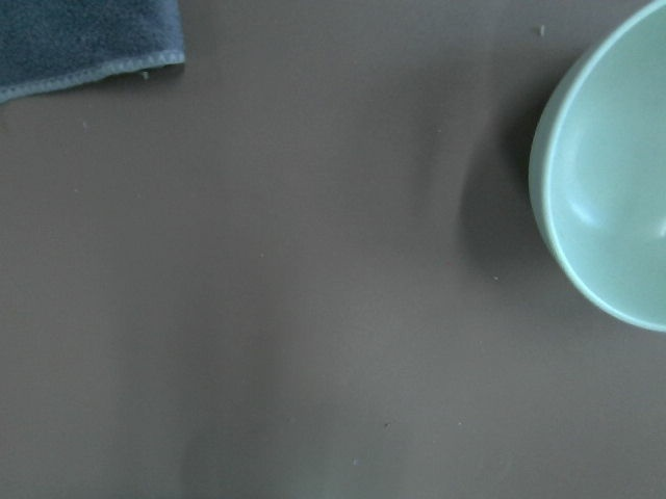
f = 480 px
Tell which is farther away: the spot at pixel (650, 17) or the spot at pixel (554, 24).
The spot at pixel (554, 24)
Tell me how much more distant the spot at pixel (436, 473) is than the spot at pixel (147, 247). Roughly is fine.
Approx. 0.04 m
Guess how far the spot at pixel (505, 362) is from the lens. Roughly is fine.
Approx. 0.26 m
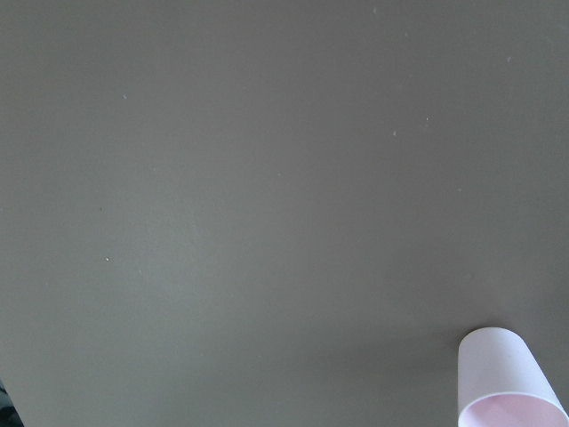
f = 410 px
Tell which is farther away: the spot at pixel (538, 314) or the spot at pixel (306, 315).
The spot at pixel (306, 315)
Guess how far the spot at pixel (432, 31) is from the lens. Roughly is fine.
Approx. 0.28 m
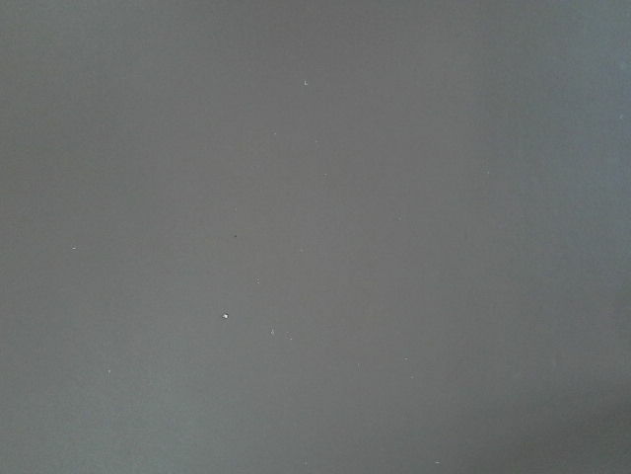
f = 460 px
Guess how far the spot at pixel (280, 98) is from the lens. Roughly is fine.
Approx. 0.33 m
